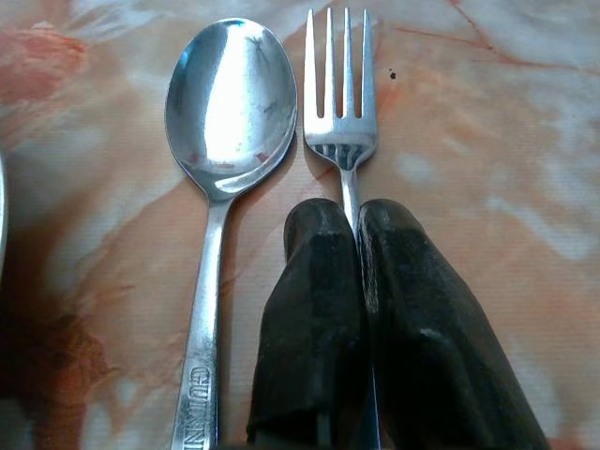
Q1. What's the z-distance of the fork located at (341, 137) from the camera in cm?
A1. From where the picture was taken, the fork located at (341, 137) is about 12.6 cm away.

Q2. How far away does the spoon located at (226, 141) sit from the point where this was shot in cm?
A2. The spoon located at (226, 141) appears at a camera distance of 11.2 cm.

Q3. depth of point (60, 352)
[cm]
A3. From where the picture was taken, point (60, 352) is about 9.5 cm away.

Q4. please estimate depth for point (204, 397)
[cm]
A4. The distance from the camera to point (204, 397) is 8.4 cm.

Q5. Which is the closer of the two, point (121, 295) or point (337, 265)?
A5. In this photo, of point (121, 295) and point (337, 265), the one closer to the camera is point (337, 265).

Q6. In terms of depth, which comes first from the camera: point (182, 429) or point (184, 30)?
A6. Of point (182, 429) and point (184, 30), the shallower in depth is point (182, 429).

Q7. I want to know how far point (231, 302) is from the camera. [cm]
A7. The photo places point (231, 302) at a depth of 9.8 cm.

